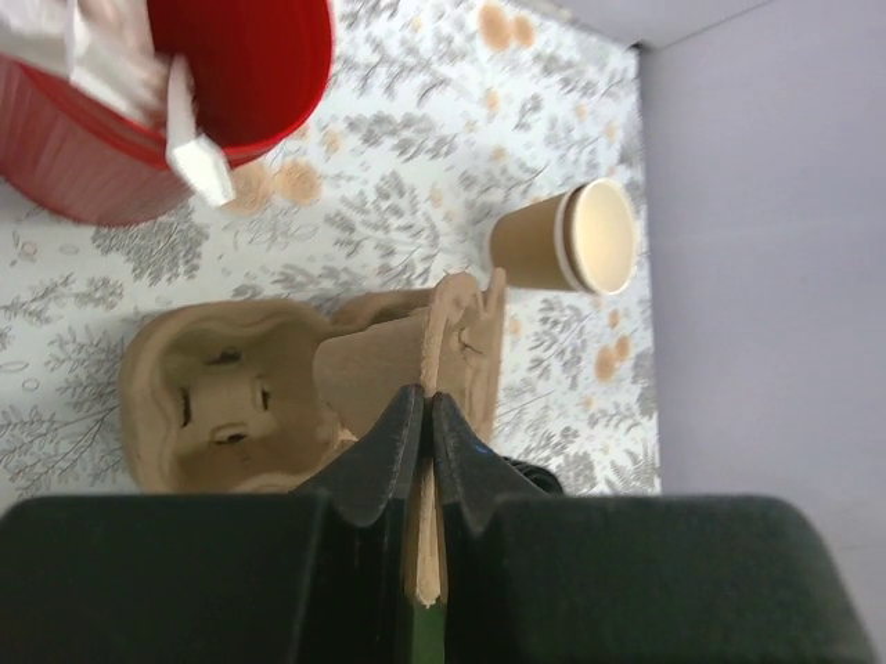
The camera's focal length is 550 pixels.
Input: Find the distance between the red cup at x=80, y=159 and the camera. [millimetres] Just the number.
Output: 191
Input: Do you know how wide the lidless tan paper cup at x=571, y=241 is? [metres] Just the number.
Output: 0.072
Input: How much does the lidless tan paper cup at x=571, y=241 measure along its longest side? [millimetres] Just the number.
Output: 118
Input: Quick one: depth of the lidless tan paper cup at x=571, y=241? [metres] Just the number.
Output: 0.387
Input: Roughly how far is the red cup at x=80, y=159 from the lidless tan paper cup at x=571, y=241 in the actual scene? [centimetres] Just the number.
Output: 29.8
